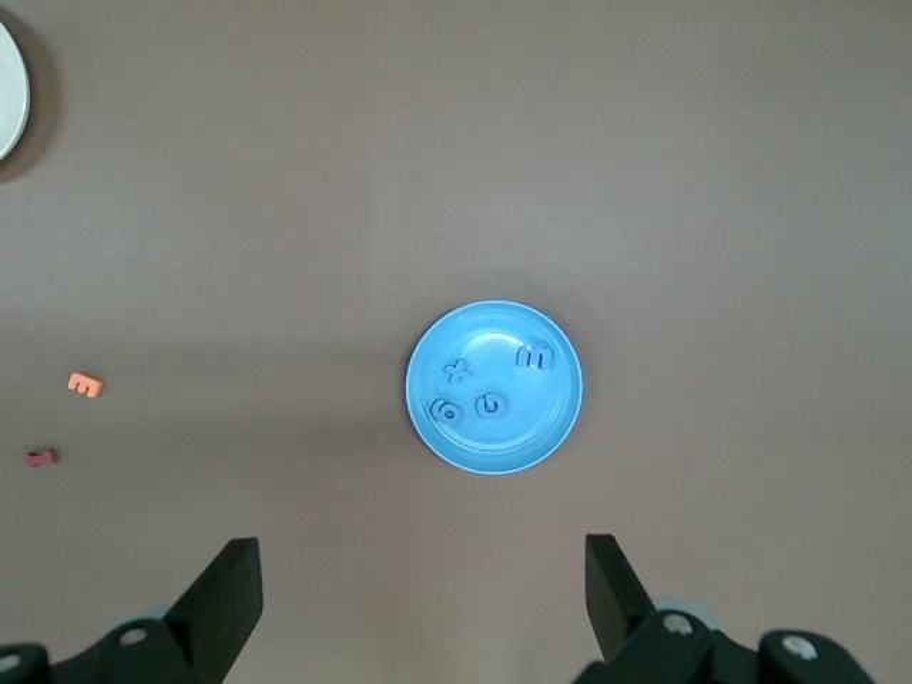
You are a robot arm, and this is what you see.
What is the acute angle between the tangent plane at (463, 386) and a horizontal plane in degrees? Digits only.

1

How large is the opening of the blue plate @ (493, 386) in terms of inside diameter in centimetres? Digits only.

18.6

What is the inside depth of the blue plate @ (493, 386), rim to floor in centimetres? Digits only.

1.9

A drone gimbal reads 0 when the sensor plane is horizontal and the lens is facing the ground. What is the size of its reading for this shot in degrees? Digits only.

6

